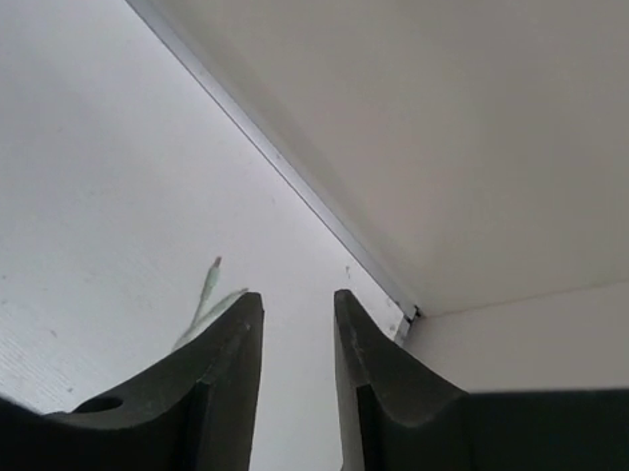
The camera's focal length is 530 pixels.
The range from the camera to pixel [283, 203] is 61.7 centimeters.
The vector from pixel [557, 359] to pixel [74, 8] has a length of 61.0 centimeters.
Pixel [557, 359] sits 56.8 centimeters from the camera.
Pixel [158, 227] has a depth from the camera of 50.0 centimeters.
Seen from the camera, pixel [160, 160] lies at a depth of 52.1 centimeters.
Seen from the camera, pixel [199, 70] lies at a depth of 58.8 centimeters.
